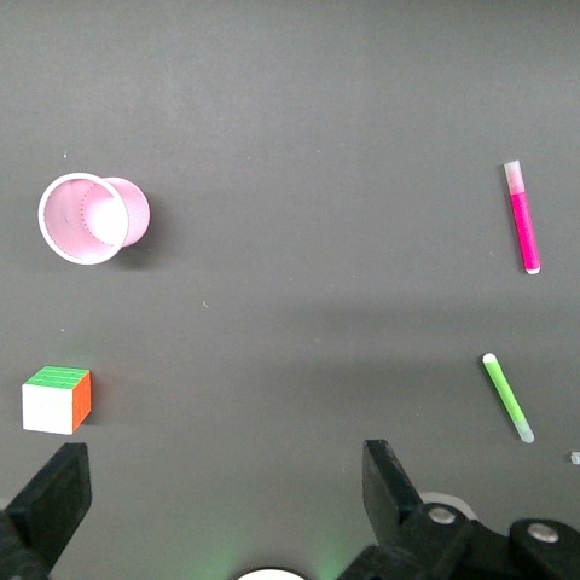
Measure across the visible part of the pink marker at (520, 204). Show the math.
Real size ≈ 13.0 cm
Opposite edges: (512, 162), (534, 273)
Size in pixels = √((534 − 512)² + (273 − 162)²) = 113 px
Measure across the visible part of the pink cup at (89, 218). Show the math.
Real size ≈ 12.0 cm
Opposite edges: (39, 218), (149, 218)
Size in pixels = 149 − 39 = 110 px
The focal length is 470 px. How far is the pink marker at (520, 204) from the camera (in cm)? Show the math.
Depth = focal length × real size ÷ size in pixels = 470 × 13.0 ÷ 113 = 54.1 cm
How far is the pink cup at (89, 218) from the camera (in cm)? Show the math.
Depth = focal length × real size ÷ size in pixels = 470 × 12.0 ÷ 110 = 51.3 cm
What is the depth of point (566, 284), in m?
0.553
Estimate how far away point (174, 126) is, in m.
0.530
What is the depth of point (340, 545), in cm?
65.5
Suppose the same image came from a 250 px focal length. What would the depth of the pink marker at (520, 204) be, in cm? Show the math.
Depth = focal length × real size ÷ size in pixels = 250 × 13.0 ÷ 113 = 28.8 cm
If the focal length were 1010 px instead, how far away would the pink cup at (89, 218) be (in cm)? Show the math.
Depth = focal length × real size ÷ size in pixels = 1010 × 12.0 ÷ 110 = 110.2 cm
